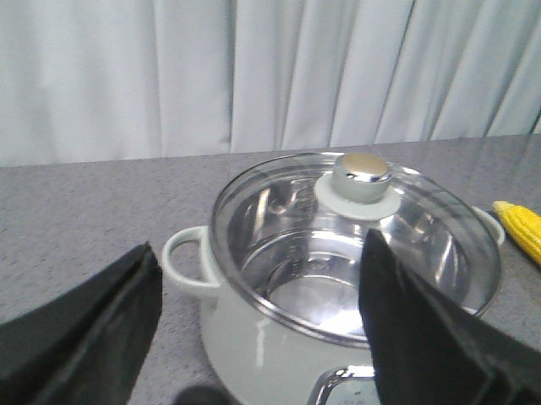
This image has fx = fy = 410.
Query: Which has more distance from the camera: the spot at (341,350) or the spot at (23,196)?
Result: the spot at (23,196)
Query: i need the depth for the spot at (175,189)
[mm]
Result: 626 mm
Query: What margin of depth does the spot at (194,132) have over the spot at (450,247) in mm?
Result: 328 mm
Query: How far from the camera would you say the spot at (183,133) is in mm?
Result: 685 mm
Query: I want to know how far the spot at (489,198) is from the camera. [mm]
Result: 666 mm
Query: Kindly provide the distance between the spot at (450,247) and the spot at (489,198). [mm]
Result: 361 mm
